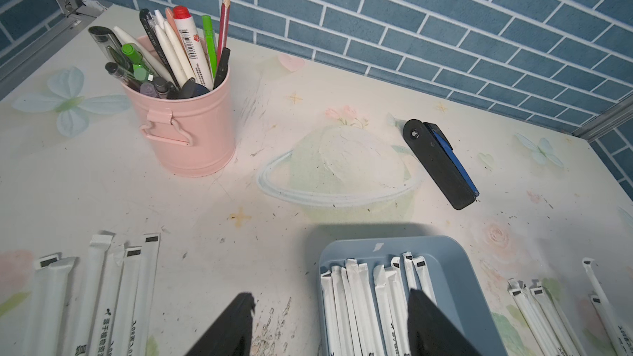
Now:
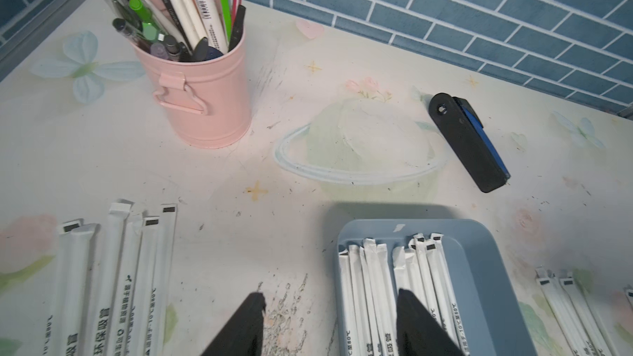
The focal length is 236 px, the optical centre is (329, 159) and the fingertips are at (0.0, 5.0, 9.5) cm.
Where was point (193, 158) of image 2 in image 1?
[177, 187]
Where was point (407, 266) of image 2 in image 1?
[389, 284]
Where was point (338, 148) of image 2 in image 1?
[319, 172]
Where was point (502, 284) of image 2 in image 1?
[476, 296]
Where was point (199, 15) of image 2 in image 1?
[186, 56]
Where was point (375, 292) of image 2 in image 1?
[357, 311]
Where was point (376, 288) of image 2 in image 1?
[359, 307]
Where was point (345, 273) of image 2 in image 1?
[329, 294]
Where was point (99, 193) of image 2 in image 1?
[81, 225]
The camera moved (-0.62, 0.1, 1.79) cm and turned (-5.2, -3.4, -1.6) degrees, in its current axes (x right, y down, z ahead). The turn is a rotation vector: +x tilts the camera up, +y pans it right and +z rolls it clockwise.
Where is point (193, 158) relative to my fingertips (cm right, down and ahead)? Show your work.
Same point in image 1: (177, 187)
Lens distortion: small
Corrected for the turn = (177, 187) rotated by (5.2, 3.4, 1.6) degrees = (196, 161)
Shift in x = 196 - 193 = 3 px, too small to triangulate
Estimated depth ≈ 26.9 cm
Right of the camera = (x - centre x) × depth / focal length = (193 - 329) × 26.9 / 236 = -15.5 cm
Down from the camera = (y - centre y) × depth / focal length = (158 - 159) × 26.9 / 236 = -0.1 cm
Offset = (right, down, depth) - fingertips = (-15.5, -0.1, 26.9) - (0.0, 5.0, 9.5) = (-15.5, -5.1, 17.4) cm
Between the fingers? no
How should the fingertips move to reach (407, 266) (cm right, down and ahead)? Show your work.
Same point in image 1: (389, 284)
Lens distortion: small, but non-square pixels can throw off triangulation
Estimated depth ≈ 26.4 cm
Right of the camera ≈ 8.8 cm
Down from the camera ≈ 11.2 cm
Offset = (right, down, depth) - fingertips = (8.8, 11.2, 26.4) - (0.0, 5.0, 9.5) = (8.8, 6.2, 16.9) cm
Between the fingers? no
